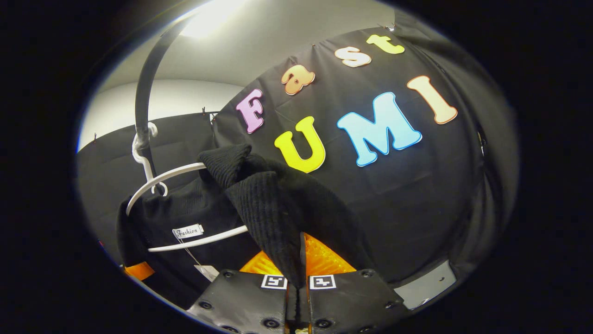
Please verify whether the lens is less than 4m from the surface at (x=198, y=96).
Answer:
Yes
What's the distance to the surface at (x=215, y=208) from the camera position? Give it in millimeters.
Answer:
That's 139mm.
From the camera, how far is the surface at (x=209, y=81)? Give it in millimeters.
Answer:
I'd estimate 1965mm.
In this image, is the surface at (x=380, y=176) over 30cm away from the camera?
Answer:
Yes
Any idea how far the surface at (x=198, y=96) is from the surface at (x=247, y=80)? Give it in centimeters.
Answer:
About 105.3cm, straight-line.
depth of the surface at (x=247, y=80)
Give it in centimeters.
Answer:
Around 238.7cm.
